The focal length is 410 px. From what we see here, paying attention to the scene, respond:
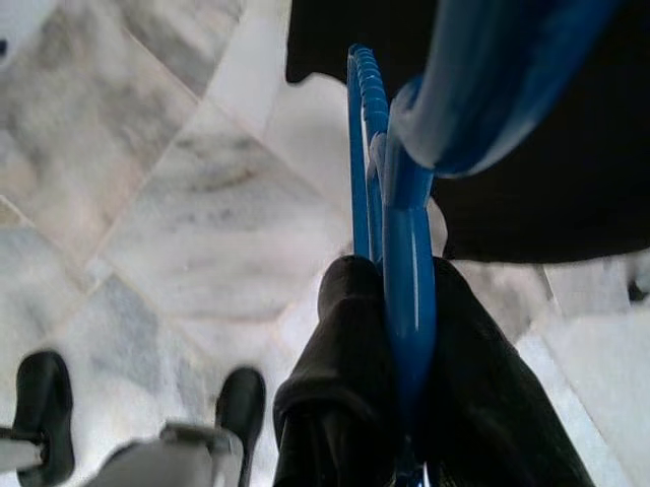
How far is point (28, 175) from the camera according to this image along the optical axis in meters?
0.684

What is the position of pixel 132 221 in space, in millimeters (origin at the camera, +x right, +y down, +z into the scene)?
(-319, -29, 678)

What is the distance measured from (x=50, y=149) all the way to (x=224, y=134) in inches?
11.64

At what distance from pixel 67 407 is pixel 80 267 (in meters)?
0.215

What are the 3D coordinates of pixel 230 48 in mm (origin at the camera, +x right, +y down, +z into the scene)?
(-170, -343, 732)

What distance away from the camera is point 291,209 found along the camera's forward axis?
69.1 centimetres

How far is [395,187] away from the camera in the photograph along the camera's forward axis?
6.6cm

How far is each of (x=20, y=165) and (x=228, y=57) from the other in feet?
1.301

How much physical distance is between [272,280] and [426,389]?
0.620m

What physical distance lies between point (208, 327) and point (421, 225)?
2.089 feet

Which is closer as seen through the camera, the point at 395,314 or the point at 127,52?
the point at 395,314

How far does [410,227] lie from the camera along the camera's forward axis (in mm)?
67

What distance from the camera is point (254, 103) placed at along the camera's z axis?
71.7 cm

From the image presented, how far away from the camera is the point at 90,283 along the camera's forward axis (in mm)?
659

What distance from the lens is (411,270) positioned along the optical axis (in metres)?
0.065

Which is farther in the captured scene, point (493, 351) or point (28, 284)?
point (28, 284)

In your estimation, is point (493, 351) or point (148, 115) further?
point (148, 115)

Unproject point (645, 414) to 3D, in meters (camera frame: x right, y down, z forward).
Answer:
(0.528, 0.288, 0.674)

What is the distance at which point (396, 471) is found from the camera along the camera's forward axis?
0.202 feet

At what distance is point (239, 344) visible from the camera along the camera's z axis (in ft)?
2.141

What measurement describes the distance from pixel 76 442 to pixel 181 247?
333mm
